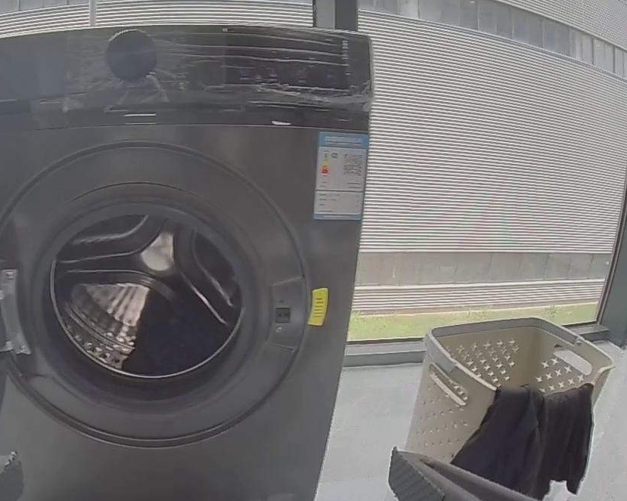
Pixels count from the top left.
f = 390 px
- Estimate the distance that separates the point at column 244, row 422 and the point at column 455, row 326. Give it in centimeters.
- 50.9 centimeters
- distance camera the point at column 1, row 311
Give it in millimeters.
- 394 millimeters
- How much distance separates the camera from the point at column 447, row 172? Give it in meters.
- 1.296 meters
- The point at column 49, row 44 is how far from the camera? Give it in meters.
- 0.357 meters
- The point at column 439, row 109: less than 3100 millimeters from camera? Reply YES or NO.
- YES
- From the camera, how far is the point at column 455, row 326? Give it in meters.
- 0.855 meters
